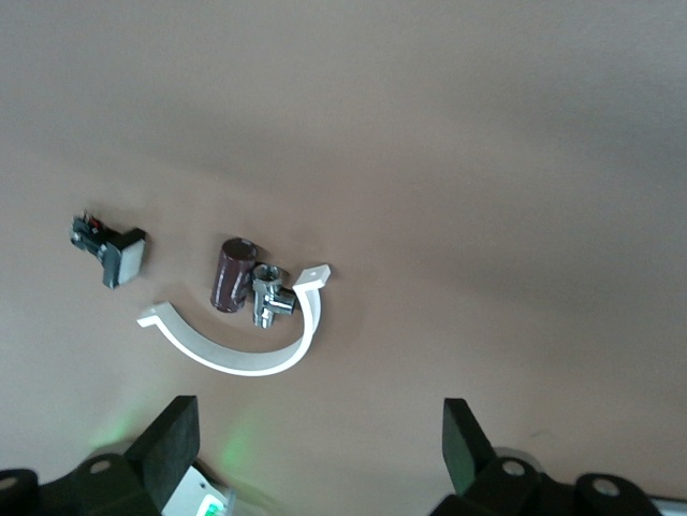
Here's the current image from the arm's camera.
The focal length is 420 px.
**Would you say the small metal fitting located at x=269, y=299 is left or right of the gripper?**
left

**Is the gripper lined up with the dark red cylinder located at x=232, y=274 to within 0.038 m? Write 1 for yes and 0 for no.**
0

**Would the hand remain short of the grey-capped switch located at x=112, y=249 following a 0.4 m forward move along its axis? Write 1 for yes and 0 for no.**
0

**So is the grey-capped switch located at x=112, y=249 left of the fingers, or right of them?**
left

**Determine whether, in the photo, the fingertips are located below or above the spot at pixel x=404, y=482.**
above

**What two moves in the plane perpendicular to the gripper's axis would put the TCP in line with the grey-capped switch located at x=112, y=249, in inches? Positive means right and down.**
[-7.2, -2.2]

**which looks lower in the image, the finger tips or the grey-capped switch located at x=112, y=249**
the finger tips

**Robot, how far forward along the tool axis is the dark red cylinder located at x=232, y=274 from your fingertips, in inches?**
7.0

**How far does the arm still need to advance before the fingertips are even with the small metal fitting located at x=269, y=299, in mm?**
193

